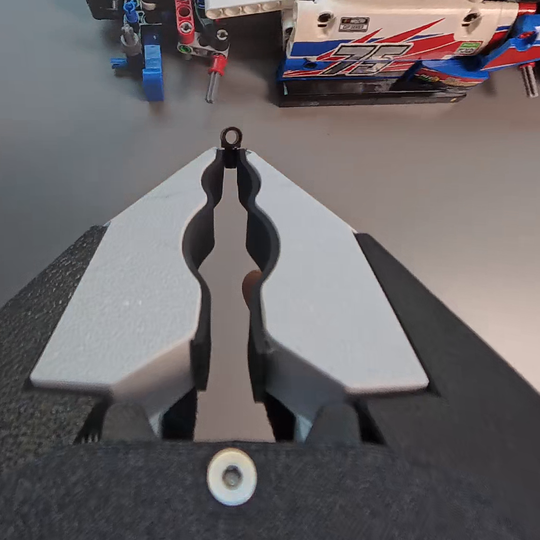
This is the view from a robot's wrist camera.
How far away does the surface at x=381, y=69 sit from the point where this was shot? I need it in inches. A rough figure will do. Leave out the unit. 7
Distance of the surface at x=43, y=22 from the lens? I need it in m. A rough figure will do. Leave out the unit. 0.17
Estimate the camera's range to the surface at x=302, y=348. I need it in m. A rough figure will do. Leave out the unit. 0.07
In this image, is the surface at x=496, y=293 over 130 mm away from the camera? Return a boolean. True
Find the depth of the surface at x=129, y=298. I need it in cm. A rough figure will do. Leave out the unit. 8
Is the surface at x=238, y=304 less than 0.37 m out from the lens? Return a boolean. True
